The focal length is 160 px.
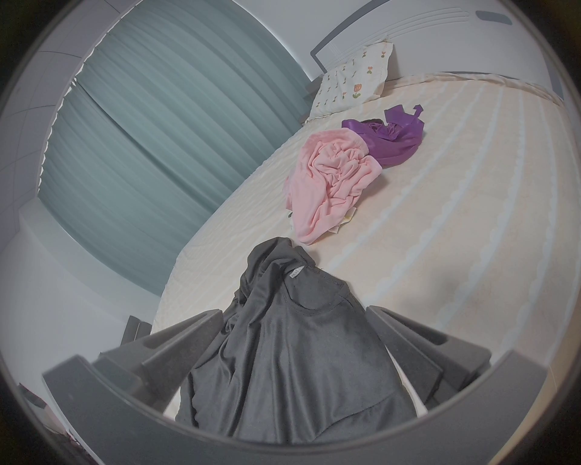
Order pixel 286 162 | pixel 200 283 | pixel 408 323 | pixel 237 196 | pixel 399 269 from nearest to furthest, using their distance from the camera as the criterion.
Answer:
1. pixel 408 323
2. pixel 399 269
3. pixel 200 283
4. pixel 286 162
5. pixel 237 196

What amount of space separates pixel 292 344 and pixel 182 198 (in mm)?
1677

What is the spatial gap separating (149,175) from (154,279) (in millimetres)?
1460

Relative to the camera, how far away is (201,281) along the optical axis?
1.790 ft

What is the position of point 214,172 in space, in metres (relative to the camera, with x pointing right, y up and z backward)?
(-0.722, 0.580, -1.346)

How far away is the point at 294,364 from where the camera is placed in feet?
0.55

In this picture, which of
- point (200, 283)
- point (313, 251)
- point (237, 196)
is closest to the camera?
point (313, 251)

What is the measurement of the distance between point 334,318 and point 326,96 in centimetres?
117.5

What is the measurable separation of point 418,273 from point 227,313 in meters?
0.36

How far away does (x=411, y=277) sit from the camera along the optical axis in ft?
0.51

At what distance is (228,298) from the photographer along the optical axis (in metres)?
0.36

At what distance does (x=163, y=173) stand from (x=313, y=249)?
1.65m

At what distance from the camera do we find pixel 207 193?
1.43m

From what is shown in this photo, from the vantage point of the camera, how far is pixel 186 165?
48.43 inches

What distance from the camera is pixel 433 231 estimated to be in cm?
16.1

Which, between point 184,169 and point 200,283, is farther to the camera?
point 184,169

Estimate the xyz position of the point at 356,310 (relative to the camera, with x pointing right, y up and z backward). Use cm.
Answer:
(8.1, -9.4, -17.2)

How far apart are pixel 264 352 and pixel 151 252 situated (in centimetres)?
213.8

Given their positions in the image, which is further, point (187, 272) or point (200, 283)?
point (187, 272)

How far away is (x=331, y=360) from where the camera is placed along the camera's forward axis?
151 millimetres

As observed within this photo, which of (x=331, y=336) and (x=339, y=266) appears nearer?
(x=331, y=336)

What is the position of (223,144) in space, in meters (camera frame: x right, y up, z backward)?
(-0.605, 0.811, -1.244)

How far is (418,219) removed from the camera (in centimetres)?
18.4
